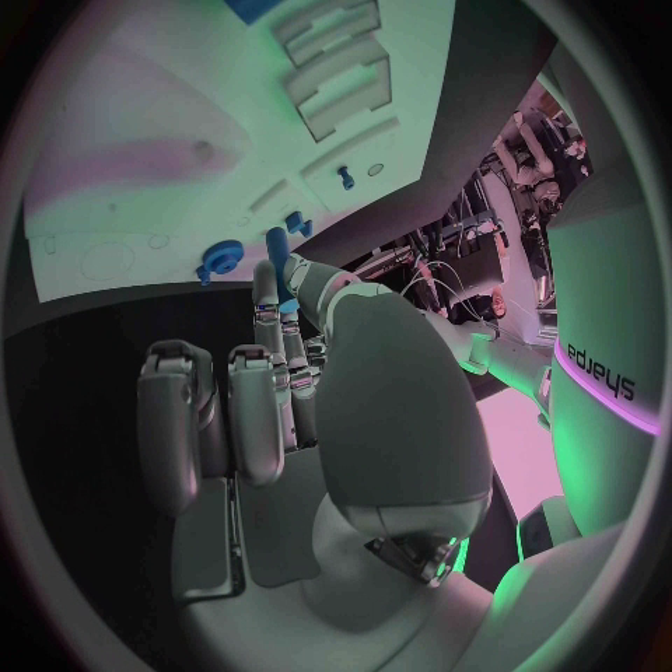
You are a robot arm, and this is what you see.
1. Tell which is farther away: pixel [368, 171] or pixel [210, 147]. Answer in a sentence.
It's pixel [368, 171].
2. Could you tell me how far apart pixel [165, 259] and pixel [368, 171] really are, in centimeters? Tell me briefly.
Just about 26.8 centimeters.
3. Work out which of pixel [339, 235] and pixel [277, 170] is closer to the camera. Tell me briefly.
Should be pixel [277, 170].
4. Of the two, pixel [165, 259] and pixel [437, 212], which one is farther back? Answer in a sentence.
That's pixel [437, 212].
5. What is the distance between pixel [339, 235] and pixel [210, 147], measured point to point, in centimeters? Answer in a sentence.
I get 33.1 centimeters.
